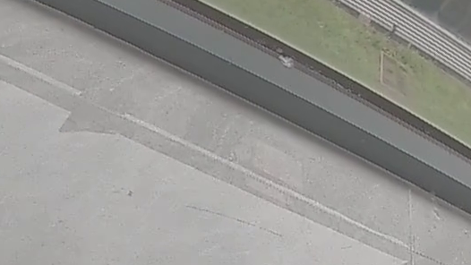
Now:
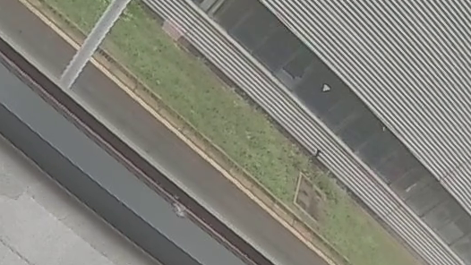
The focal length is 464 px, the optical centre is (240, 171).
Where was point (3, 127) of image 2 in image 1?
[100, 22]
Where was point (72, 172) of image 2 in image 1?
[176, 46]
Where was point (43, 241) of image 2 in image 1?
[166, 113]
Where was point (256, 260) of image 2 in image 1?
[370, 98]
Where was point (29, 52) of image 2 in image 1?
out of view
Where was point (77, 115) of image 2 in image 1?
out of view
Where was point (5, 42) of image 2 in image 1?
out of view
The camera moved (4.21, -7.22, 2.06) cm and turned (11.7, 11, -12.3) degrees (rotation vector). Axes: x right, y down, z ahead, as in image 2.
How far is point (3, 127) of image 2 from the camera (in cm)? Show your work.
Same point in image 1: (100, 22)
Lens distortion: too large to triangulate
Estimated depth ≈ 56.3 cm
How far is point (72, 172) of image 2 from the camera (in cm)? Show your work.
Same point in image 1: (176, 46)
Lens distortion: too large to triangulate
Estimated depth ≈ 58.1 cm
